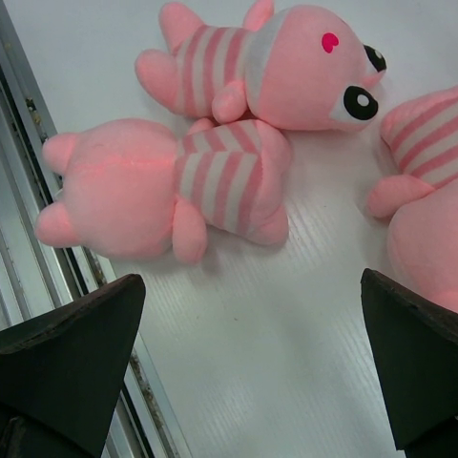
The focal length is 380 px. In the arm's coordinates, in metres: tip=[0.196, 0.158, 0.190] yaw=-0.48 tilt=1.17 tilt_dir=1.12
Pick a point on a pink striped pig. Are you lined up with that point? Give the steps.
Pink striped pig: at (295, 69)
Spot straight below the gripper: (274, 315)
Offset right in the image ≈ 0.021 m
Offset up in the image ≈ 0.165 m
Image right, in the arm's axes = (cos(yaw), sin(yaw)) = (cos(-0.48), sin(-0.48)) = (0.887, -0.462)
Image up, in the arm's axes = (-sin(yaw), cos(yaw)) = (0.462, 0.887)
Move = offset right * image right + offset up * image up = 0.021 * (0.887, -0.462) + 0.165 * (0.462, 0.887) = (0.095, 0.137) m
Target = tip + move = (0.196, 0.158) + (0.095, 0.137) = (0.291, 0.295) m
Length of the move = sqrt(0.095^2 + 0.137^2) = 0.167 m
Lined up (within 0.02 m)? 0.167 >= 0.02, so no
